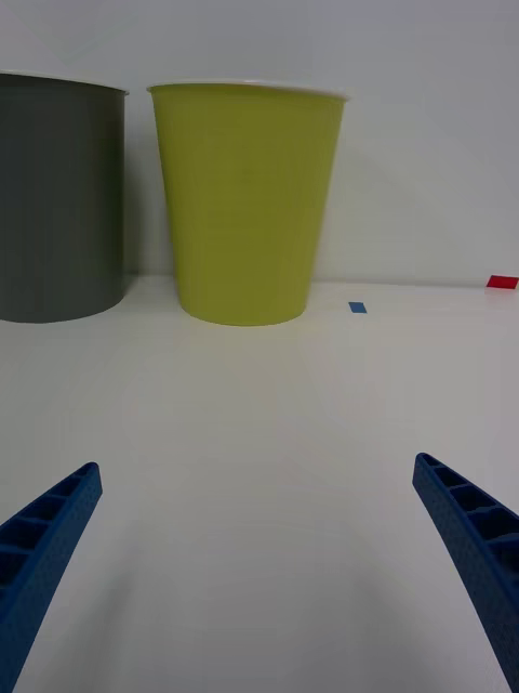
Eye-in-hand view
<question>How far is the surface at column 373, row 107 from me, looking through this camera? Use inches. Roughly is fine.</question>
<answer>The surface at column 373, row 107 sits about 21 inches away.</answer>
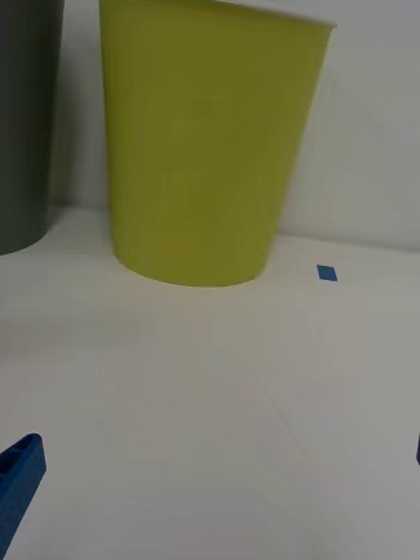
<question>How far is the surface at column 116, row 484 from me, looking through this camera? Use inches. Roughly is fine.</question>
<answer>The surface at column 116, row 484 sits about 10 inches away.</answer>
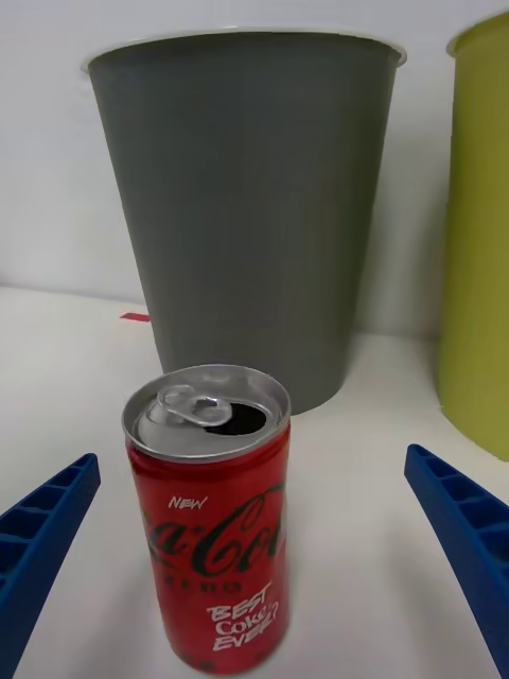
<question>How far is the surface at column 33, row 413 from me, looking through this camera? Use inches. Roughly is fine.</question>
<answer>The surface at column 33, row 413 sits about 13 inches away.</answer>
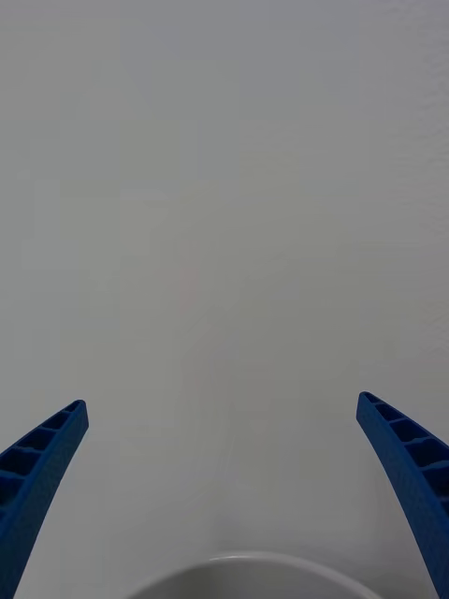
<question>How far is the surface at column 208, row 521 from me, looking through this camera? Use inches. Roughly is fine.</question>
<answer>The surface at column 208, row 521 sits about 11 inches away.</answer>
